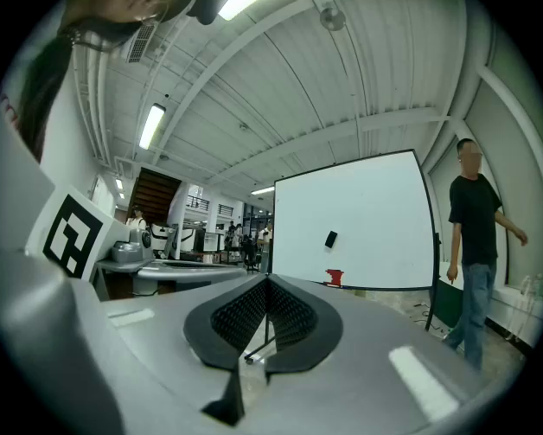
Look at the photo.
- Distance, the eraser at pixel column 332, row 240 to pixel column 249, row 132?
- 1.829 m
- camera to the eraser at pixel column 332, row 240 distance pls
- 0.721 m
- Pixel column 249, row 132 farther than pixel column 272, row 98 by?
- 0.534 m
